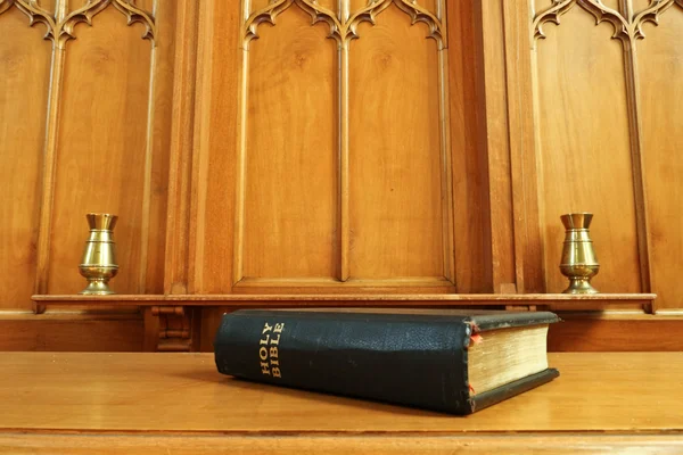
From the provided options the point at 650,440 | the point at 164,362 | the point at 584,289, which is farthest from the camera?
the point at 584,289

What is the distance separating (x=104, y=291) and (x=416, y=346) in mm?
1329

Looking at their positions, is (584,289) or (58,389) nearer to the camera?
(58,389)

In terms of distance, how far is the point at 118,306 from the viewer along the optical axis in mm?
1537

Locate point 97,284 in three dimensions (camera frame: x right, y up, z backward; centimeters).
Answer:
(-76, -18, -156)

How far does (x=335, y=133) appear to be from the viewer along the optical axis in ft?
5.71

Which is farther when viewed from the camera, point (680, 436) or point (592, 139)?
point (592, 139)

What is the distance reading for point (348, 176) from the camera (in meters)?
1.71

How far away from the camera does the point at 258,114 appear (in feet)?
5.77

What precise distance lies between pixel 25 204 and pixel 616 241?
6.67ft

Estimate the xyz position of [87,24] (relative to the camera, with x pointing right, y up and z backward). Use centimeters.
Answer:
(-94, 75, -184)

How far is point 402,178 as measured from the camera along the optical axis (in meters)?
1.71

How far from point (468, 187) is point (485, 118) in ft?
0.76

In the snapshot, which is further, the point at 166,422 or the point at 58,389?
the point at 58,389

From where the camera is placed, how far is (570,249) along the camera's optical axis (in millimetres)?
1531

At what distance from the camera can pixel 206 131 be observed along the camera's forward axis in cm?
166

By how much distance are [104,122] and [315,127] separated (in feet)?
2.47

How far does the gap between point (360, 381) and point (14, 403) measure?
1.21ft

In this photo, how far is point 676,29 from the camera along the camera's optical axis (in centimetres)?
178

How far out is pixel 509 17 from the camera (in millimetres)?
1687

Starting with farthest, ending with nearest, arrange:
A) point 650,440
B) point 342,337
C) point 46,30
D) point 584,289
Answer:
point 46,30
point 584,289
point 342,337
point 650,440

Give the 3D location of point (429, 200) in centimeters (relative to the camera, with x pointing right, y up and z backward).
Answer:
(30, 9, -171)

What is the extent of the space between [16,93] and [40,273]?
67cm
